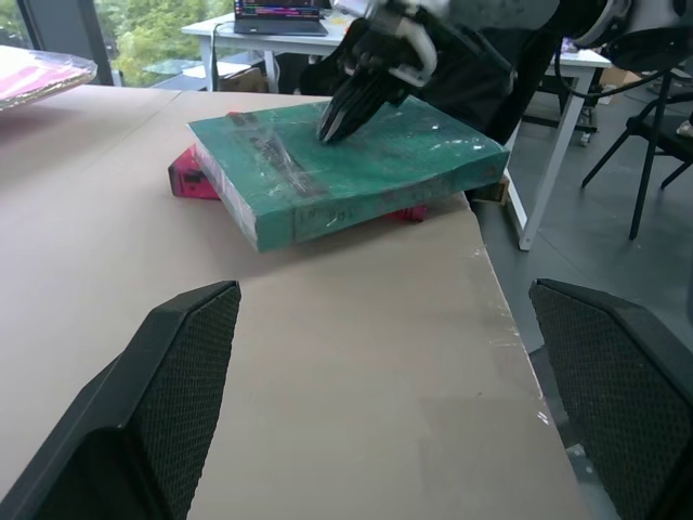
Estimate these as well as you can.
| distance from camera to pixel (579, 413) | 8.1 centimetres |
| pixel (38, 424) → pixel (313, 164) length | 21.8 centimetres |
| line length pixel (262, 242) to pixel (643, 446) | 22.5 centimetres |
| pixel (443, 41) depth | 32.4 centimetres |
| distance from pixel (284, 244) to pixel (579, 413) | 21.4 centimetres |
| pixel (262, 242) depth from viewpoint | 26.4 centimetres |
| distance camera to pixel (284, 244) | 27.4 centimetres |
